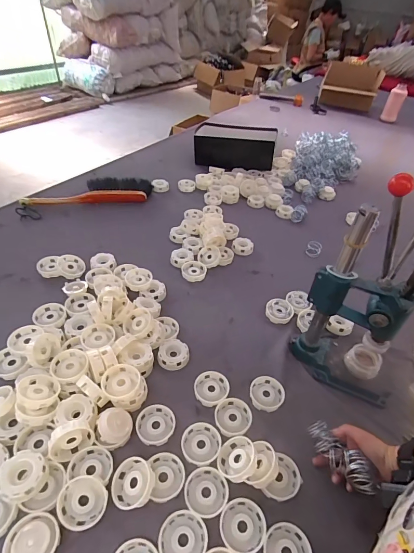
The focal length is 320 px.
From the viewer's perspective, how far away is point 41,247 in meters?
0.955

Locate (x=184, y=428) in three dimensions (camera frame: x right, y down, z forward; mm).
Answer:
(-40, 268, 561)

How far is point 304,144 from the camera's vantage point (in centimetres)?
145.7

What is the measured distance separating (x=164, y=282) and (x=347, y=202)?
0.808m

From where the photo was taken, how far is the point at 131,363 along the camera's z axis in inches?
24.57

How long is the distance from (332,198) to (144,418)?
1028 mm

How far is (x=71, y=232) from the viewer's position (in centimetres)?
102.3

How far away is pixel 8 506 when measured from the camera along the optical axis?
0.465 metres

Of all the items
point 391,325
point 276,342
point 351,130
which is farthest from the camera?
point 351,130

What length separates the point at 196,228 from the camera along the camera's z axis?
99.2 cm

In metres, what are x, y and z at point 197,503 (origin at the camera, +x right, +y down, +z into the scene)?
(-0.015, 0.345, 0.479)

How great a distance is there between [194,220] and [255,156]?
1.621 feet

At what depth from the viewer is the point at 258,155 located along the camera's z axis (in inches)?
51.47

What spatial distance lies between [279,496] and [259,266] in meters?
0.561

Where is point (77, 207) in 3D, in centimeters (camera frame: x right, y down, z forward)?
(-42.1, -22.5, 106.7)

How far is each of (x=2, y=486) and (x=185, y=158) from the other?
50.19 inches

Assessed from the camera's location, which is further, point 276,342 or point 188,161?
point 188,161

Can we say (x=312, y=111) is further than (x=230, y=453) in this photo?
Yes

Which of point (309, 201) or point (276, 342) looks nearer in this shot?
point (276, 342)

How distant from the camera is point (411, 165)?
1.761 m

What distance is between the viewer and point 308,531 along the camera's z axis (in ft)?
1.506

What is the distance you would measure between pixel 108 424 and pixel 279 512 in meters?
0.298

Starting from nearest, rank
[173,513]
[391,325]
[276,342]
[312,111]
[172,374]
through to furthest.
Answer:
[173,513]
[391,325]
[172,374]
[276,342]
[312,111]
